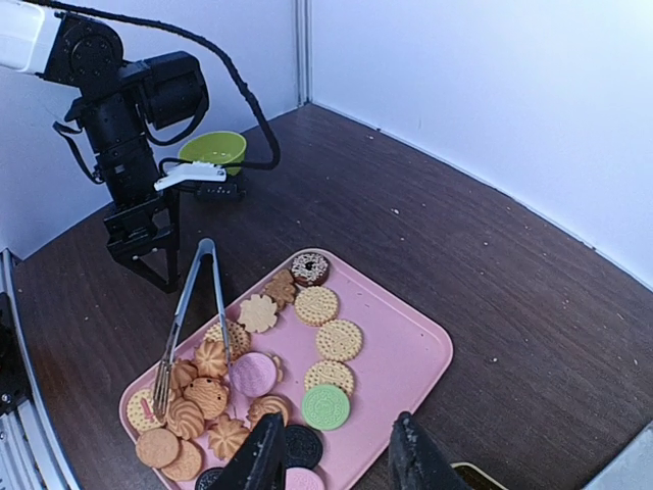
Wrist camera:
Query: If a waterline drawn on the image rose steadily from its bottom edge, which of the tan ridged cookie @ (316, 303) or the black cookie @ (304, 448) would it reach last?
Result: the tan ridged cookie
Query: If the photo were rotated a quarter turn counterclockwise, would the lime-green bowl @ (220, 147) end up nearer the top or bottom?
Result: bottom
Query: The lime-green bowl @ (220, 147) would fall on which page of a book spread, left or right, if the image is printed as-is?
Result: left
